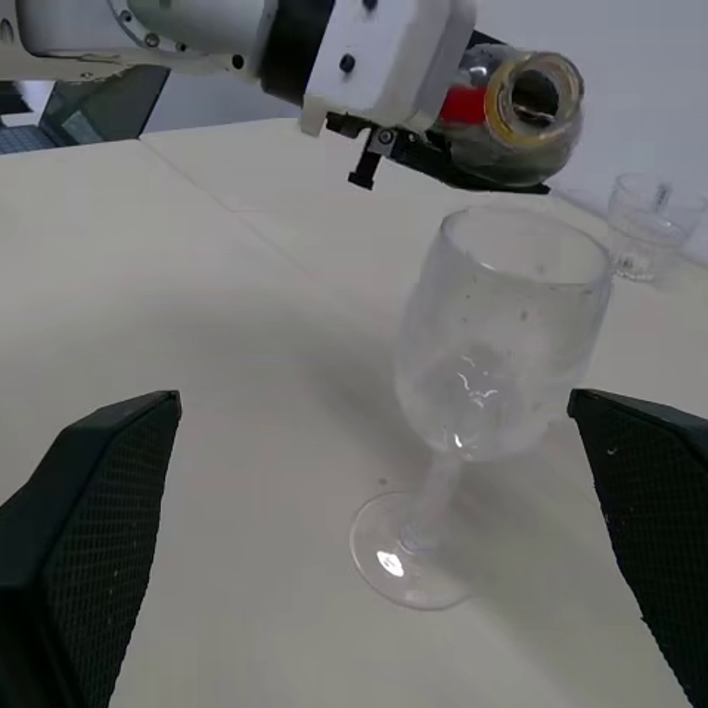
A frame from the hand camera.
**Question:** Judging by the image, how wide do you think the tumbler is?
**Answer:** Around 3.2 inches

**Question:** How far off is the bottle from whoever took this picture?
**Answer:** Around 8.0 inches

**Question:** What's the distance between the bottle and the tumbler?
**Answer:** Around 17.2 inches

